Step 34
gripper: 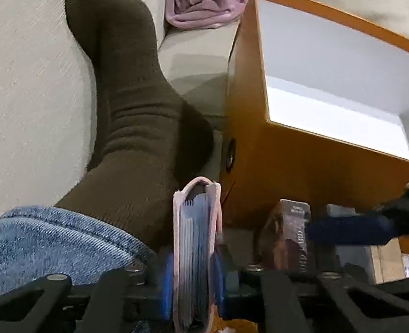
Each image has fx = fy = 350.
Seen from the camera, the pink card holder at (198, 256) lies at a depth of 131 mm.
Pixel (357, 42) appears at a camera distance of 366 mm.
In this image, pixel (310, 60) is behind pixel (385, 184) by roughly 163 mm.
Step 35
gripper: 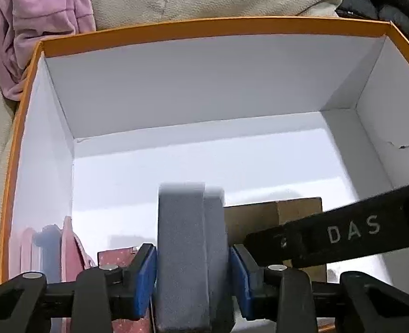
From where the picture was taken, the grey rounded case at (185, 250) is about 125 mm away.
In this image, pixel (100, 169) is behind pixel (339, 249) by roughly 172 mm.
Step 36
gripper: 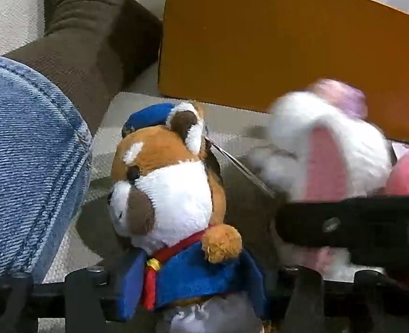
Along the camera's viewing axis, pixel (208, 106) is 256 mm out.
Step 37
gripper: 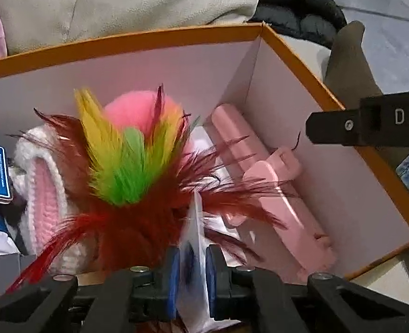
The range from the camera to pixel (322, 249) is 232 mm.
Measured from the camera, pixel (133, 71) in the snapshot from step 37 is 266 mm away.
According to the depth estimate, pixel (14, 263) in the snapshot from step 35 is 143 mm from the camera.
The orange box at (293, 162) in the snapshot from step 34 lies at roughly 226 mm from the camera.
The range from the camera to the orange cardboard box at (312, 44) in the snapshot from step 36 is 203 mm.
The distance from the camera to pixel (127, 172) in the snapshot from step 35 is 299 mm.
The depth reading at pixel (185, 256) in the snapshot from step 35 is 123 mm.
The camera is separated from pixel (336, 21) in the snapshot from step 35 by 254 mm.
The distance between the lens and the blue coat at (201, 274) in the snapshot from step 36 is 119 mm.
